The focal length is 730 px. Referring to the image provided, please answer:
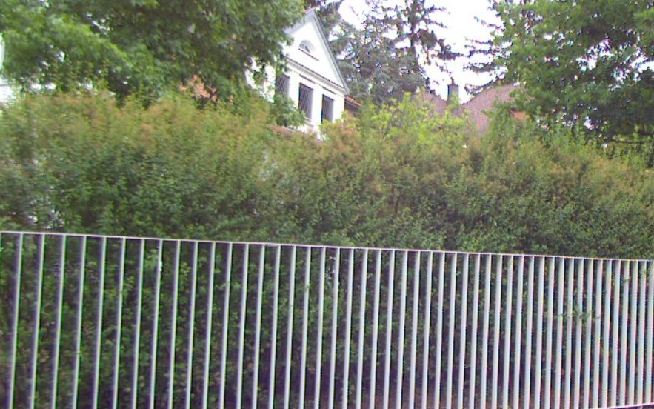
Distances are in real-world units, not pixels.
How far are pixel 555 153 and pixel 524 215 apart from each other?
2.64 feet

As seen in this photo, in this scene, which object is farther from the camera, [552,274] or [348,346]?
[552,274]

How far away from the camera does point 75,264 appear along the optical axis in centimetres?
520

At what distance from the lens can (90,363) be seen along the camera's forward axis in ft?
17.1

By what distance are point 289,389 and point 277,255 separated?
1.07 metres

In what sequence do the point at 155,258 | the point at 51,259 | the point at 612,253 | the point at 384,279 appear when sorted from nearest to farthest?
the point at 51,259 → the point at 155,258 → the point at 384,279 → the point at 612,253

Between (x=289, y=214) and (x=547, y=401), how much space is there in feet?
9.53

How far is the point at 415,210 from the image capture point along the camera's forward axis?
20.8 feet

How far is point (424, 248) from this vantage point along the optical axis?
6.09m

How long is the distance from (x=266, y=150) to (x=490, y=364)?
2.62 meters

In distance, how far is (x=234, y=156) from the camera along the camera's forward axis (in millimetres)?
5597

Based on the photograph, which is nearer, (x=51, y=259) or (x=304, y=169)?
(x=51, y=259)

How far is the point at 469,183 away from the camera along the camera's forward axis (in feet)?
21.5

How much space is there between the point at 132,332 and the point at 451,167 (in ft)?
9.82

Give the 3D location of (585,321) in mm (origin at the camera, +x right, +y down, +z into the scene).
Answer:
(2597, 1120, 7008)

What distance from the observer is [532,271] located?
22.1 feet

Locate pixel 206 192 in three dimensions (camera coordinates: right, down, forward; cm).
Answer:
(-85, -8, 550)

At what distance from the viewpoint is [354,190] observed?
20.3 ft

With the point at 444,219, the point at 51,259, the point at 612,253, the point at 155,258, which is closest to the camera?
the point at 51,259

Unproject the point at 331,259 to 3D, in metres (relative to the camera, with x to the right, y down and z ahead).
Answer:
(0.04, 0.42, 5.83)

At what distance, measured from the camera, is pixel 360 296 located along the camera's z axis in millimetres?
6118

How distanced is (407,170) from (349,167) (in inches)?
24.8

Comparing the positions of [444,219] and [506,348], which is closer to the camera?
[444,219]
